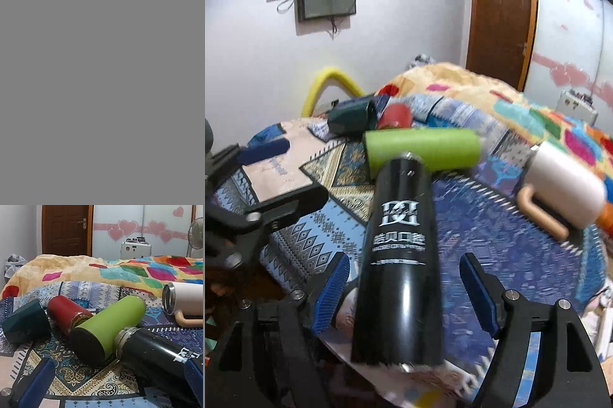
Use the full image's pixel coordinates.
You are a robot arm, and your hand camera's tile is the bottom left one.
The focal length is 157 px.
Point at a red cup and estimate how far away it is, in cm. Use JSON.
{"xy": [67, 313], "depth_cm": 26.4}
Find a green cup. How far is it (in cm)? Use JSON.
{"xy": [109, 323], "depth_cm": 23.2}
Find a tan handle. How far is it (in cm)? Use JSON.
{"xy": [192, 322], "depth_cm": 32.8}
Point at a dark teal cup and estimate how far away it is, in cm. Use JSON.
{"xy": [26, 320], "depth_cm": 23.9}
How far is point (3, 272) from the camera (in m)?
1.396
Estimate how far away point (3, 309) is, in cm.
54.8
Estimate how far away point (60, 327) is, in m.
0.270
